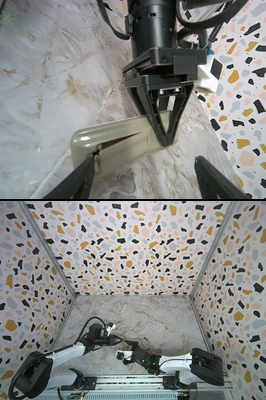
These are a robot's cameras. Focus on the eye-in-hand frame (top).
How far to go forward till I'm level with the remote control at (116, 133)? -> 0.027 m.
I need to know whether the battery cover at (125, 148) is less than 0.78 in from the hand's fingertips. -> Nope.
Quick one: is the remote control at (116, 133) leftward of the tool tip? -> Yep.
